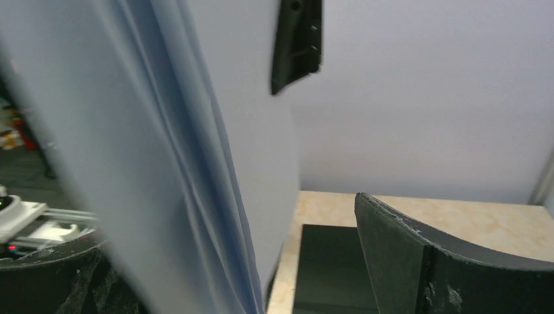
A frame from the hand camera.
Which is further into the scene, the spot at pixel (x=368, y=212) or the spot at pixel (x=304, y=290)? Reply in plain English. the spot at pixel (x=304, y=290)
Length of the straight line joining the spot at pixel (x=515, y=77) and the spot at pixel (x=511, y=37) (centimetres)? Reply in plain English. roughly 9.9 cm
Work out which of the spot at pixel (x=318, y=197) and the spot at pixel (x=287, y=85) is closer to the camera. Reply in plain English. Closer: the spot at pixel (x=287, y=85)
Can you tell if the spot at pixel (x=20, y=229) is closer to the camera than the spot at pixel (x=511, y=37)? No
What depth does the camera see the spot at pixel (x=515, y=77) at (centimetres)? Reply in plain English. Its depth is about 68.1 cm.
